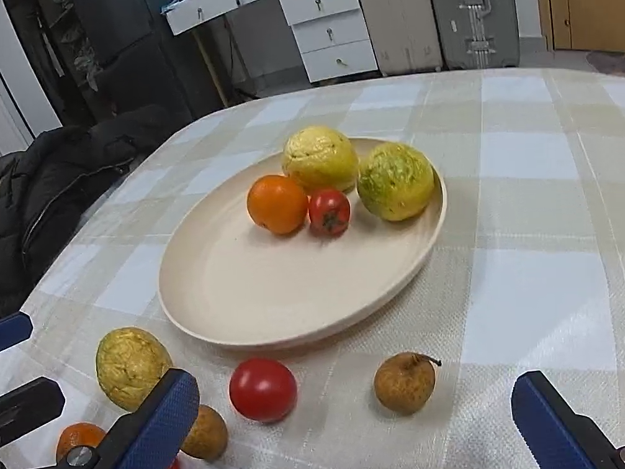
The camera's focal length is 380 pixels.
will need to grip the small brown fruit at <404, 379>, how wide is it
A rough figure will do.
1 in.
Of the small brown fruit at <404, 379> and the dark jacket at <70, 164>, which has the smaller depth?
The small brown fruit.
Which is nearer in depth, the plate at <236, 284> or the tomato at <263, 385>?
The tomato.
